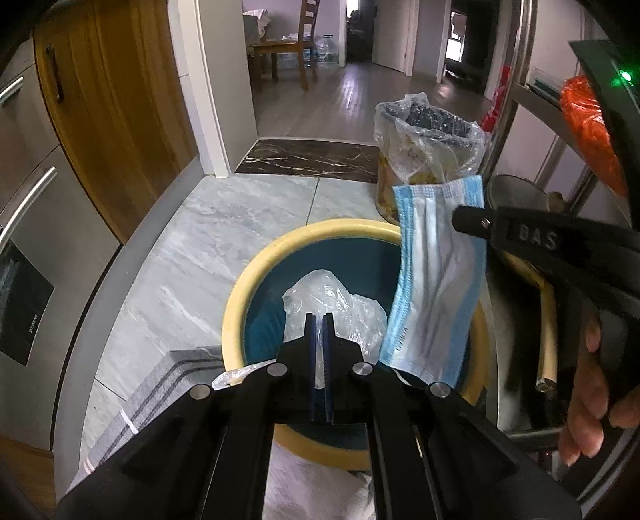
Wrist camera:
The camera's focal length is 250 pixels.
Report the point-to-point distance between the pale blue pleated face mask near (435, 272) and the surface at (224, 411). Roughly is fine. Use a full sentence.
The vector from the pale blue pleated face mask near (435, 272) to the surface at (224, 411) has a length of 17 centimeters.

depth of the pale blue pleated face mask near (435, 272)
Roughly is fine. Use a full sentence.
The camera sees the pale blue pleated face mask near (435, 272) at a depth of 18 centimeters.

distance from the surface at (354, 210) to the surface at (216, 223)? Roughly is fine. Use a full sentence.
As the crow flies, the surface at (354, 210) to the surface at (216, 223) is 40 centimeters.

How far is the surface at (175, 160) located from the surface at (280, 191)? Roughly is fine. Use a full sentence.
The real-world distance between the surface at (175, 160) and the surface at (280, 191) is approximately 36 centimeters.

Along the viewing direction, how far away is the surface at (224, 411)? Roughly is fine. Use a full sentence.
Seen from the camera, the surface at (224, 411) lies at a depth of 6 centimeters.

